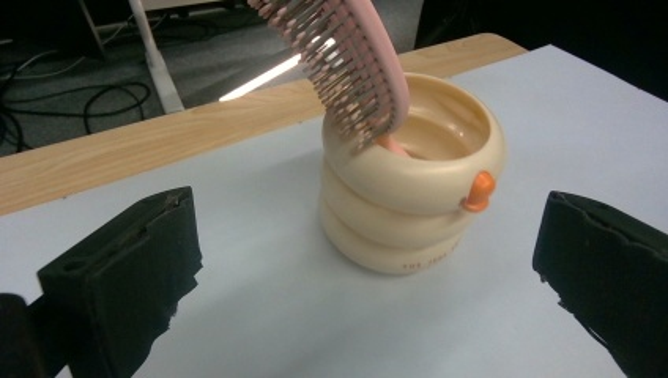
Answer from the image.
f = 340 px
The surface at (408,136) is 6.3 centimeters above the tabletop.
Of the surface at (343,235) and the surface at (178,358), the surface at (178,358) is lower.
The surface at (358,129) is 10.7 centimeters above the tabletop.
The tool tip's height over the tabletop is 11.9 centimeters.
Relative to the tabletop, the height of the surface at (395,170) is 9.5 centimeters.
